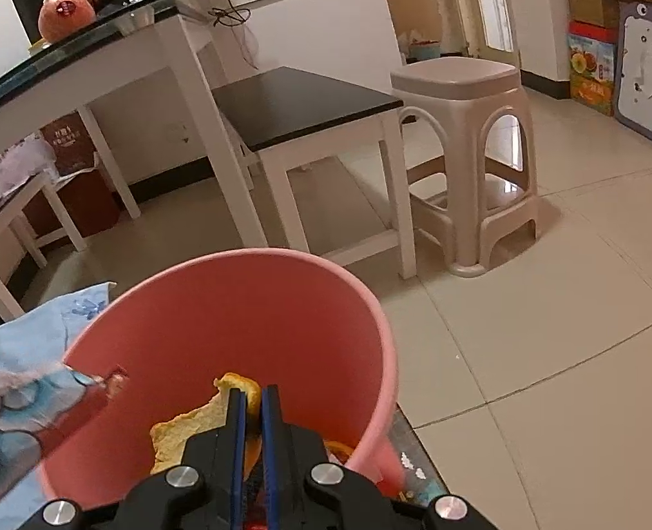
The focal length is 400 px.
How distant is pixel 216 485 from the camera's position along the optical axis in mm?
73

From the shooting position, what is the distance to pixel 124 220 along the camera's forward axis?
5.528 feet

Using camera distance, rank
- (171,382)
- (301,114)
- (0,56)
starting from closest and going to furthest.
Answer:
(171,382) → (301,114) → (0,56)

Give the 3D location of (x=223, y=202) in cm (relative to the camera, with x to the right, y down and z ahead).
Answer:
(-41.2, -25.9, 157.5)

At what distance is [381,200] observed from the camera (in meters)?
1.34

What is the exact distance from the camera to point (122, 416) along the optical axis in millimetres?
257

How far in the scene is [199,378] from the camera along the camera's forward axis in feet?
1.01

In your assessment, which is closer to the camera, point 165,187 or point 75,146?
point 75,146

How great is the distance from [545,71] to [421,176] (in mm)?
1593

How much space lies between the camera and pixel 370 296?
22.1cm

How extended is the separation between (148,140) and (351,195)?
100.0 centimetres

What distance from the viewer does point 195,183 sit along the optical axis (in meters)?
1.81

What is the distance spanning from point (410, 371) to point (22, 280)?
1666 millimetres

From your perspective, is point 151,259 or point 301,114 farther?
point 151,259

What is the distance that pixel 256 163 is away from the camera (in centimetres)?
165.6

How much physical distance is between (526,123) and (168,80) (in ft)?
4.74

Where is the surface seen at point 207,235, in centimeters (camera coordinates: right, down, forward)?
(-42.8, -11.3, 139.8)

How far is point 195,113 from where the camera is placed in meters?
0.58

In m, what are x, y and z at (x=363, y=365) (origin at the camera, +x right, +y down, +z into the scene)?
(0.024, 0.062, 0.241)

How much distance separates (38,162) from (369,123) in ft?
4.37

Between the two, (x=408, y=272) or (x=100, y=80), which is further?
(x=408, y=272)

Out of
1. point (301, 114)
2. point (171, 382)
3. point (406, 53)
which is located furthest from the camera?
point (406, 53)

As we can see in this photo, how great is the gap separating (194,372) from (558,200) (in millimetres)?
1280
